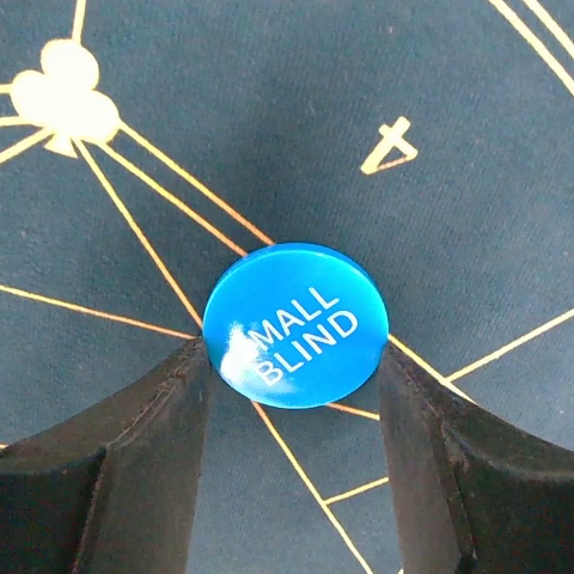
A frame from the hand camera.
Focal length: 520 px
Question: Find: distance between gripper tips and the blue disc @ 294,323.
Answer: 0.7 inches from the fingertips.

